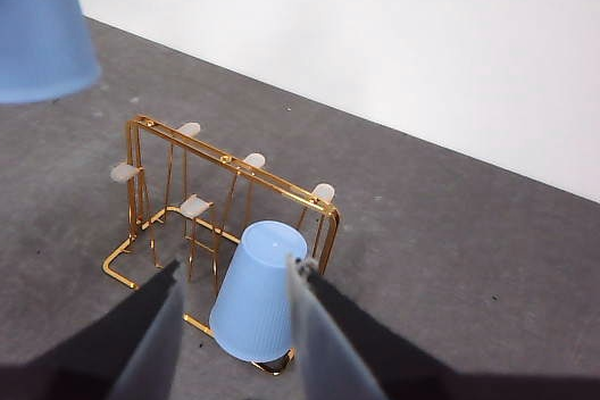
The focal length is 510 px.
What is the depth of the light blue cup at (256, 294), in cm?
45.2
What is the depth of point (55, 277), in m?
0.541
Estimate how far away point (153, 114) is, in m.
0.793
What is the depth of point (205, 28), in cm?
91.6
